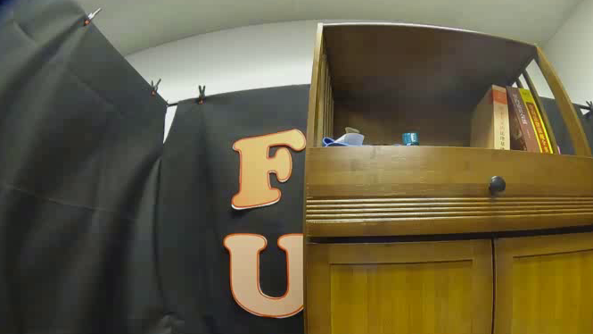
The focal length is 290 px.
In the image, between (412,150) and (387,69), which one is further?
(387,69)

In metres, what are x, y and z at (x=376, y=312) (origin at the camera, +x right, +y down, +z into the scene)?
(0.107, 0.228, 0.337)

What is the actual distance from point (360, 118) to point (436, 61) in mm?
324

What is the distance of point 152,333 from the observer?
702 mm

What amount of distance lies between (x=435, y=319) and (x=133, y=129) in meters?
1.09

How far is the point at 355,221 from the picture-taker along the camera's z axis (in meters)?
0.38

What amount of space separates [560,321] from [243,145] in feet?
3.64

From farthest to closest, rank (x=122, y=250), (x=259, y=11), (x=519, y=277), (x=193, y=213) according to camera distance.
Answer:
1. (x=259, y=11)
2. (x=193, y=213)
3. (x=122, y=250)
4. (x=519, y=277)

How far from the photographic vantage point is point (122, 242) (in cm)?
75.0

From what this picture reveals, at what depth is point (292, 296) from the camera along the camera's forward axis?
825mm

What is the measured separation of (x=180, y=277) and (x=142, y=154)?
0.51m

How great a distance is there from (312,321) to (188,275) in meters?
0.70

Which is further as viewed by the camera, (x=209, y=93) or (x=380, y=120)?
(x=209, y=93)

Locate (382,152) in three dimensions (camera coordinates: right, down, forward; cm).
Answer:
(12.7, -2.8, 41.5)

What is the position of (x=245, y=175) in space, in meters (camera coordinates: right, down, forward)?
(-0.185, 0.030, 1.023)

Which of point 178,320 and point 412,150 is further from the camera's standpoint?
point 178,320

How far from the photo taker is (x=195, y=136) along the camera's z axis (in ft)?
3.77

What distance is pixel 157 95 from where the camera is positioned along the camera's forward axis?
1.09 metres

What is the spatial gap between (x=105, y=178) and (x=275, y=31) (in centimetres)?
188.9

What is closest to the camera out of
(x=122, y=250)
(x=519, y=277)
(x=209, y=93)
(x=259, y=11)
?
(x=519, y=277)

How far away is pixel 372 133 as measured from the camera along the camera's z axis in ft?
2.89

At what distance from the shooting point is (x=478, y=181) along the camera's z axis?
0.36m

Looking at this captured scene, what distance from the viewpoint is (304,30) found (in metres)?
2.05
